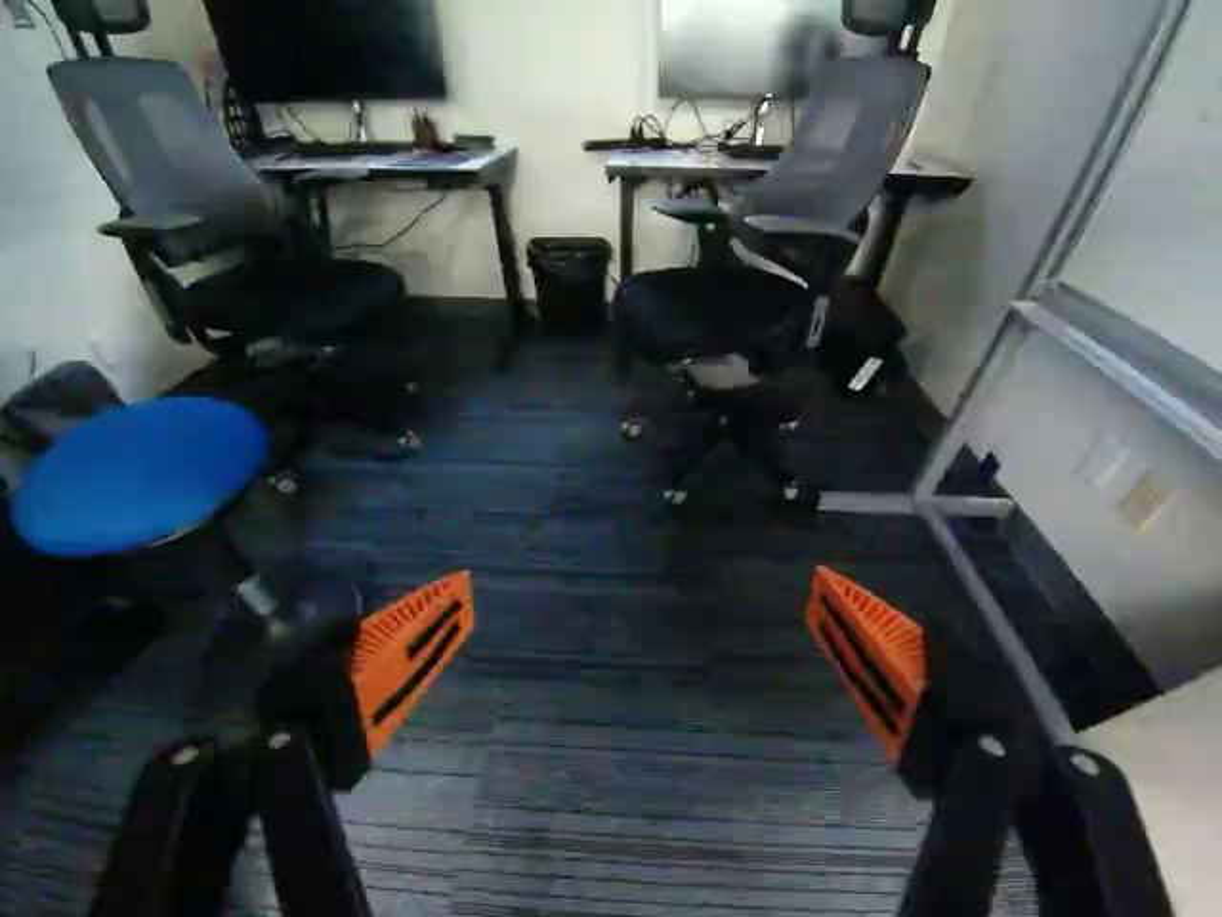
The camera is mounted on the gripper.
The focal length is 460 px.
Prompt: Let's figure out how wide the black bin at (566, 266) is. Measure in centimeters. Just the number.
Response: 31.7

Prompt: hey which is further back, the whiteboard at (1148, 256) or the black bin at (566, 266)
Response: black bin

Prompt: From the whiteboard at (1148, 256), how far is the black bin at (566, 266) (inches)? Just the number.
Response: 74.5

